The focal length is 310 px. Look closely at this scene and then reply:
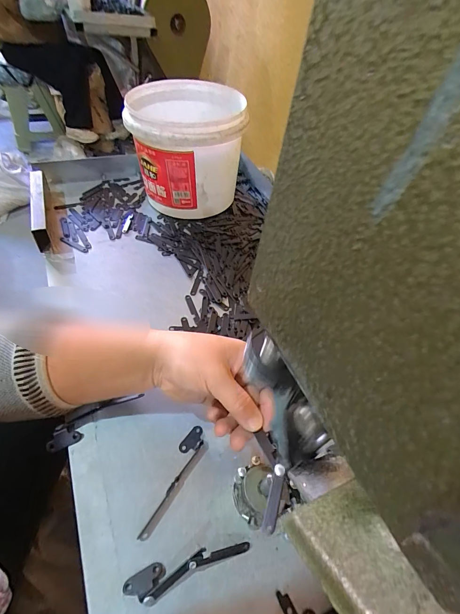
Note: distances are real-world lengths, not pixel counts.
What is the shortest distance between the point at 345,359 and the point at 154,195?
51.7 cm

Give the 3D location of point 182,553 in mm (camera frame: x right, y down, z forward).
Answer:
(-38, 198, 252)

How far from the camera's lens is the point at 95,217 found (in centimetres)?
51.8

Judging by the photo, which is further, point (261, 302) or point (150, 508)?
point (150, 508)

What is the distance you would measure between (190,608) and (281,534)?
0.086 metres

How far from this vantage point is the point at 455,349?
49 mm

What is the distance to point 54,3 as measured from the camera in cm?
168.4

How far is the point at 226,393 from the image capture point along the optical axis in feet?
0.823

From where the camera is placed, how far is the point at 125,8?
175.5 cm

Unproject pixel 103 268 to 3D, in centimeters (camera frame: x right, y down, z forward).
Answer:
(-18.2, -5.6, 44.9)

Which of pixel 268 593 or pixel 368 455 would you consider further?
pixel 268 593

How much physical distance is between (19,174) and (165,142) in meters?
1.688

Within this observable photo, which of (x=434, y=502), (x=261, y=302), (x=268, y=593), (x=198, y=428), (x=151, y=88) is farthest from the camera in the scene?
(x=151, y=88)

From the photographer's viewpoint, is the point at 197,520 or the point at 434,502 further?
the point at 197,520

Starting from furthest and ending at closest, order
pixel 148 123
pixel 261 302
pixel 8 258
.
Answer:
1. pixel 8 258
2. pixel 148 123
3. pixel 261 302

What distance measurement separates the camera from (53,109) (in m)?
2.062

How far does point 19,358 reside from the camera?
26.4 centimetres

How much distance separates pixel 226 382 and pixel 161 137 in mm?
355

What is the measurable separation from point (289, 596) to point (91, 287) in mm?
386

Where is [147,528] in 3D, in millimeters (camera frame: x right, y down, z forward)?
(-68, 183, 259)

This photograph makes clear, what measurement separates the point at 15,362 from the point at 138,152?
35.7 cm

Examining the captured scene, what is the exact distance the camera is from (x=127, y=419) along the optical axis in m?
0.315

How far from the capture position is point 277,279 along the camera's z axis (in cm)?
9.3
